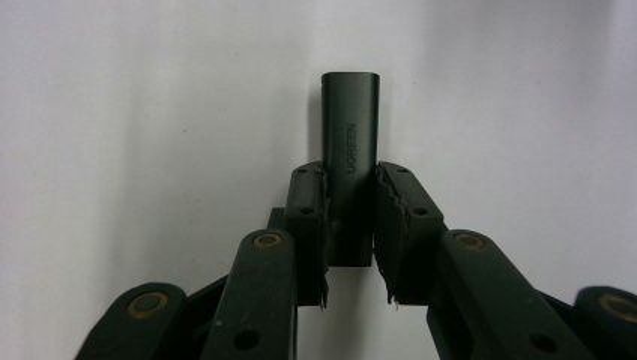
Give a pixel on a small black adapter, and its distance along the optical axis in cm.
(349,150), 9 centimetres

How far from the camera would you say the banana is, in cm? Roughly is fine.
I can't tell, because I don't see any banana.

